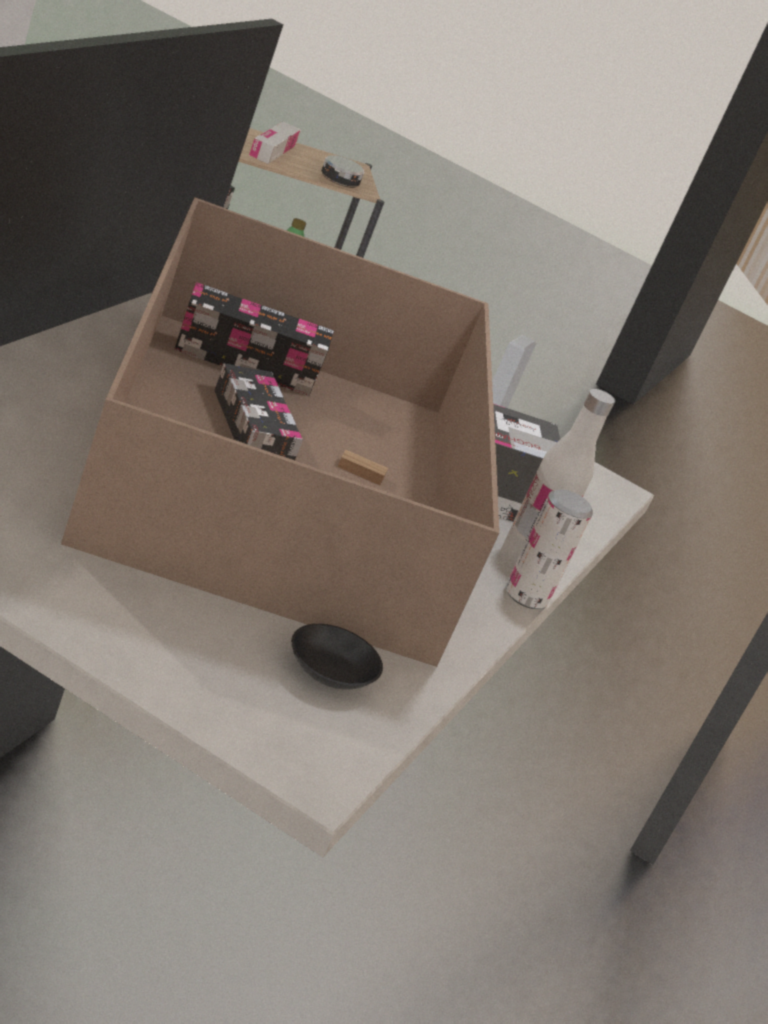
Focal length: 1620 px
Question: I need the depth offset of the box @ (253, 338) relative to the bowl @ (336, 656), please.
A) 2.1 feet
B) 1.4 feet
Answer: B) 1.4 feet

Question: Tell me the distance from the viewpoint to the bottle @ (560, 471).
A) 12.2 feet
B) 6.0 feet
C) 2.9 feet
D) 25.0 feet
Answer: B) 6.0 feet

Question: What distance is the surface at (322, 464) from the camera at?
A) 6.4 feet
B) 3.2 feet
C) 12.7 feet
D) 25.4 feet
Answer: A) 6.4 feet

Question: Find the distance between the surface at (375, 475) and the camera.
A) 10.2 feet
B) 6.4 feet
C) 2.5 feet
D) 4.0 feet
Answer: B) 6.4 feet

